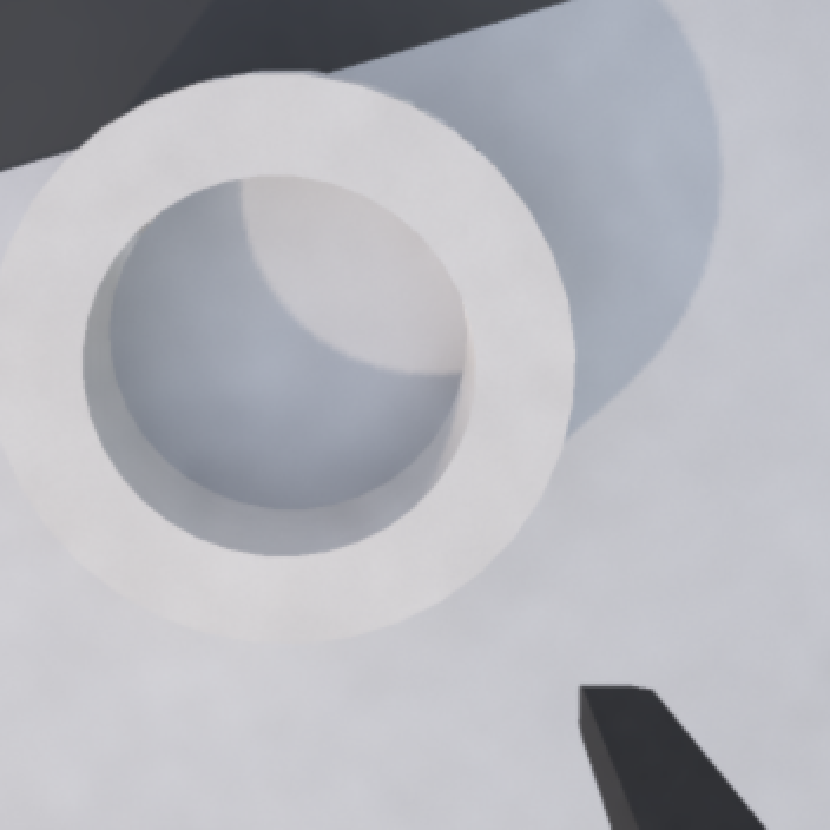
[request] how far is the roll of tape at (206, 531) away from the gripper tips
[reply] approximately 11.8 centimeters
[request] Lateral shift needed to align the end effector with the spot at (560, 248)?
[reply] 5.4 centimeters right
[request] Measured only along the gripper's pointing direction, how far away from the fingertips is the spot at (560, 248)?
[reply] approximately 13.0 centimeters
